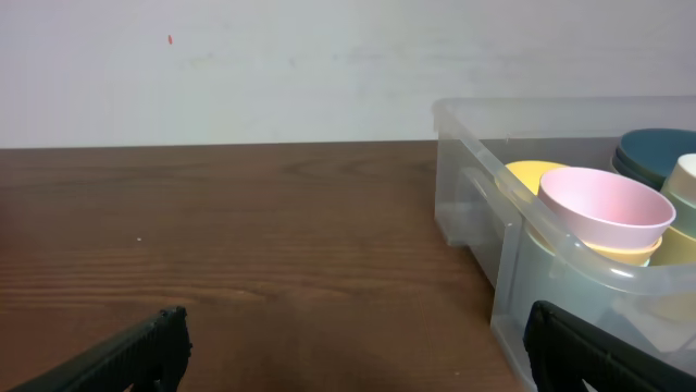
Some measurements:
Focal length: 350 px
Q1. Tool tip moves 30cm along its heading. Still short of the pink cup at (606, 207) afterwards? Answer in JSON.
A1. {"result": false}

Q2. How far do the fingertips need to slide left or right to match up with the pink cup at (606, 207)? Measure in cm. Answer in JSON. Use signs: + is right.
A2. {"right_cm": 17.6}

